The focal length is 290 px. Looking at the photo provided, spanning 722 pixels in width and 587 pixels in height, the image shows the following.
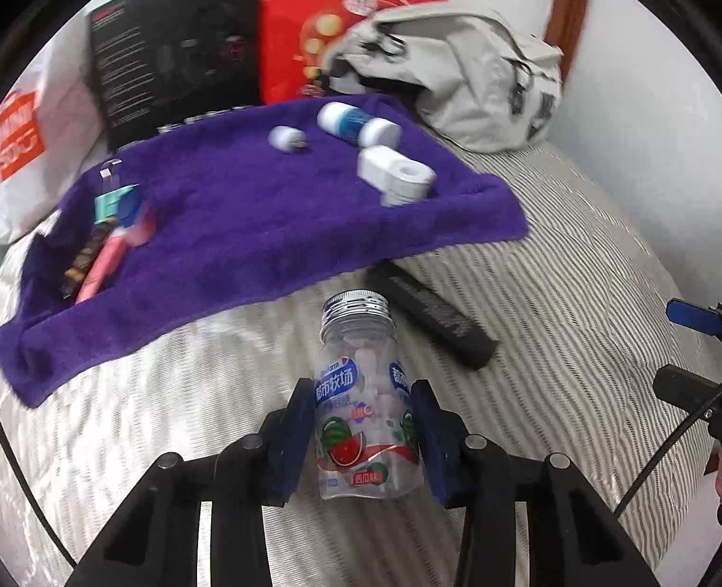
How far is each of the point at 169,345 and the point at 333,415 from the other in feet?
0.346

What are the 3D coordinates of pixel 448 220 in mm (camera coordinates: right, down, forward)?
(51, -44, 162)

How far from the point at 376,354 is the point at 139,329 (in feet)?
0.414

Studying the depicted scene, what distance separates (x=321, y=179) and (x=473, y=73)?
0.627 ft

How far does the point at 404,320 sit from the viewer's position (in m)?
0.152

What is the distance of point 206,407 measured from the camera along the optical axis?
11.7 centimetres

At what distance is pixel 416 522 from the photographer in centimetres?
9.4

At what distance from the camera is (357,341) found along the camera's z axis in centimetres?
10.6

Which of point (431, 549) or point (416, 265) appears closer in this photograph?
point (431, 549)

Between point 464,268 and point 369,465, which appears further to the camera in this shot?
point 464,268

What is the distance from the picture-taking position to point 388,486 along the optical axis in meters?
0.072

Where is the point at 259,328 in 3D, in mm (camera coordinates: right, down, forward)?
(-53, 17, 144)

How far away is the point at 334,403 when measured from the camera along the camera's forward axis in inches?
3.63

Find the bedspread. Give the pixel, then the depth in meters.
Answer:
(580,278), 0.190 meters

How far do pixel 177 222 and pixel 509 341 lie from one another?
0.780 feet

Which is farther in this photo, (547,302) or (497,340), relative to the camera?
(547,302)

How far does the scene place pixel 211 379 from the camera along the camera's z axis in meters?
0.125

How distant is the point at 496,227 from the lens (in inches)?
7.20
